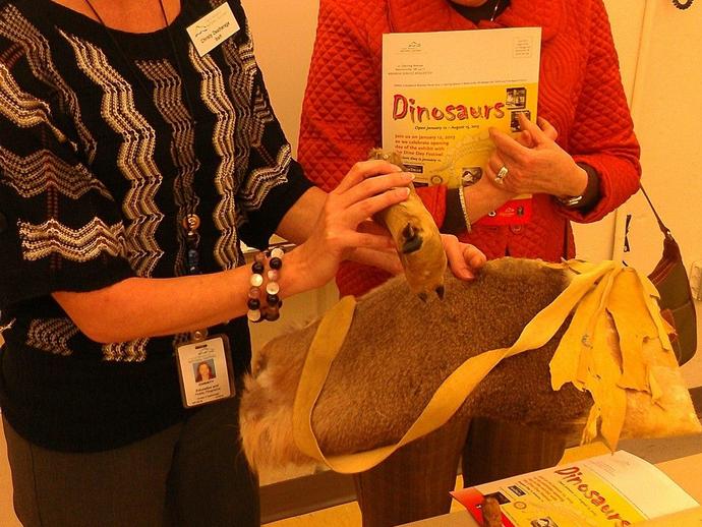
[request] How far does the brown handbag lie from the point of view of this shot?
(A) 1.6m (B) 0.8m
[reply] A
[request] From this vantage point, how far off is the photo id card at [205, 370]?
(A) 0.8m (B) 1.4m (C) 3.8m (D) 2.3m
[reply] B
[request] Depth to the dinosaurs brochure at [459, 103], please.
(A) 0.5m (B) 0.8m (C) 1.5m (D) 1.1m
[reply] C
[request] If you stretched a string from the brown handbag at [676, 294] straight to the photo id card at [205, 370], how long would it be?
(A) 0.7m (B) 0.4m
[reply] A
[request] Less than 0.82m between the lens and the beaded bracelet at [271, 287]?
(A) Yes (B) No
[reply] B
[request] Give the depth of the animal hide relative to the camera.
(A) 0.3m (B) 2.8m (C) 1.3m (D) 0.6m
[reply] C
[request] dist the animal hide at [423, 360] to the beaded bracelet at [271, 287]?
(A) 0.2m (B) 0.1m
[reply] A
